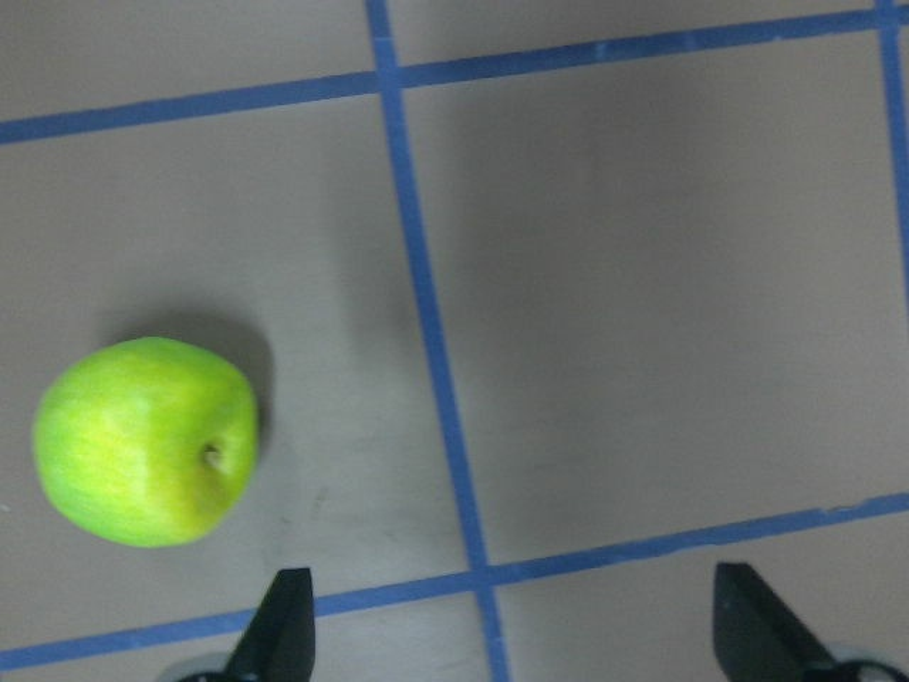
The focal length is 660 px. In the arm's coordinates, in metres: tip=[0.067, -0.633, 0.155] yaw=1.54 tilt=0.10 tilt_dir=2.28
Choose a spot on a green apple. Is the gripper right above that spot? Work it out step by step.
Green apple: at (144, 434)
Spot straight below the gripper: (463, 448)
Gap right in the picture ≈ -0.117 m
Gap up in the picture ≈ 0.025 m
Picture right, in the arm's axes = (cos(yaw), sin(yaw)) = (cos(1.54), sin(1.54)) = (0.031, 1.000)
Picture up, in the arm's axes = (-sin(yaw), cos(yaw)) = (-1.000, 0.031)
Move = gap right · picture right + gap up · picture up = -0.117 · (0.031, 1.000) + 0.025 · (-1.000, 0.031) = (-0.029, -0.116) m
Goal = tip + move = (0.067, -0.633) + (-0.029, -0.116) = (0.038, -0.749) m
Distance to move = √((-0.029)² + (-0.116)²) = 0.120 m
Lined up (within 0.02 m)? 0.120 ≥ 0.02, so no
